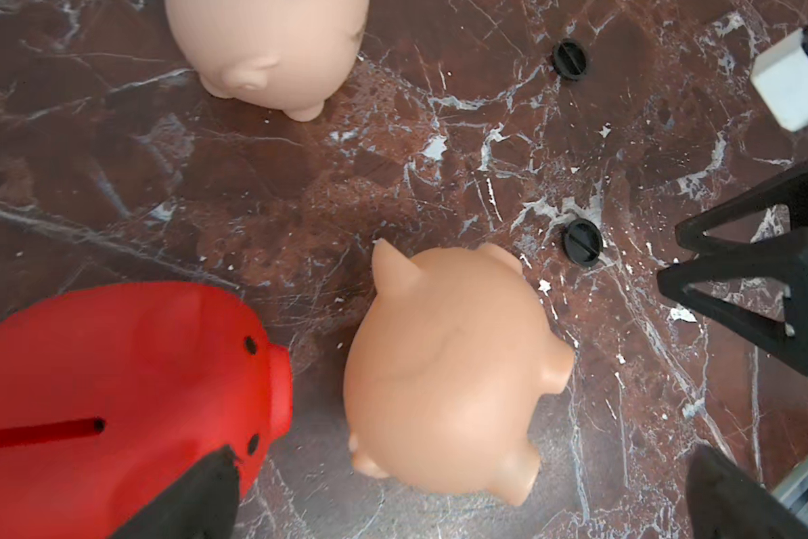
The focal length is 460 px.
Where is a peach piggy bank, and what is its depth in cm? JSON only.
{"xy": [459, 356], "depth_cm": 20.2}
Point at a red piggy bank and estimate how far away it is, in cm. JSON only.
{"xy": [117, 381], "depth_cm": 15.5}
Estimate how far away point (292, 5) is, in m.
0.214
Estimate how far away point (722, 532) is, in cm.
8.2
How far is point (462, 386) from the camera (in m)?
0.198
